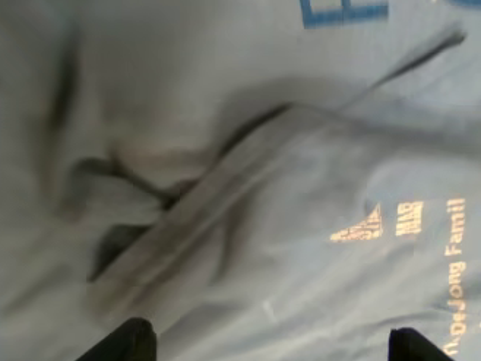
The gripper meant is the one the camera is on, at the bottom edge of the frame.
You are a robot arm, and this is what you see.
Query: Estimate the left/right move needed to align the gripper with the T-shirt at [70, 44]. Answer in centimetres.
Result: 7.1cm left
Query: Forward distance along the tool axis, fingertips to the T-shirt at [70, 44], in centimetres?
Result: approx. 9.9cm
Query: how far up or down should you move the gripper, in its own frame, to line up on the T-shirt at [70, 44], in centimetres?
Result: 4.1cm up
